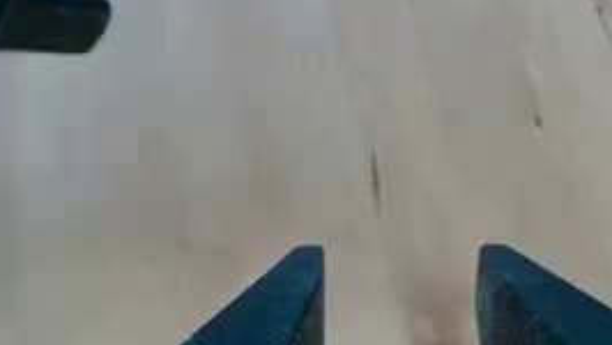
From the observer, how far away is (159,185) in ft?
1.30

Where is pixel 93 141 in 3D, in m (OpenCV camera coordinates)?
(-0.116, -0.017, 0.412)

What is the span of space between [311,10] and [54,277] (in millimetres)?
200

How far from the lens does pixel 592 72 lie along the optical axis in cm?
38.7

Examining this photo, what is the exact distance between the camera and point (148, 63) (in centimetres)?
42.5

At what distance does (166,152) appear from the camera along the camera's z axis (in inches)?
15.89

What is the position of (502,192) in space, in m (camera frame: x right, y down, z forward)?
(0.099, 0.010, 0.371)

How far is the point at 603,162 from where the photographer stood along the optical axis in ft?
1.21

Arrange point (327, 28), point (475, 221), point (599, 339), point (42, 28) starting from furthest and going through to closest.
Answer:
point (327, 28)
point (475, 221)
point (42, 28)
point (599, 339)

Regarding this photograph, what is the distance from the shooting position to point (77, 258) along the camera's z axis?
15.31 inches

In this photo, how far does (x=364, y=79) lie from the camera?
0.40m

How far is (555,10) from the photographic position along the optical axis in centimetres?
40.3

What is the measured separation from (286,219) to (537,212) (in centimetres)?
12.5

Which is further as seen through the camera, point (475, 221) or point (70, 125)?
point (70, 125)

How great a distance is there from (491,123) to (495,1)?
7.5cm

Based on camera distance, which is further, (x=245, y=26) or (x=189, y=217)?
(x=245, y=26)

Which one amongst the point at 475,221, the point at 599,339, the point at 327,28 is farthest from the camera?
the point at 327,28

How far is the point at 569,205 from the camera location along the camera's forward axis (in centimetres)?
36.4

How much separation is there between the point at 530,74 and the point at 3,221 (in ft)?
0.96

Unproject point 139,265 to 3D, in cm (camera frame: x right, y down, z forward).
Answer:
(-8.4, 4.7, 38.3)

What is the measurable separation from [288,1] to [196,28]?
0.06m

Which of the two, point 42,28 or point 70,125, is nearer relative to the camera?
point 42,28
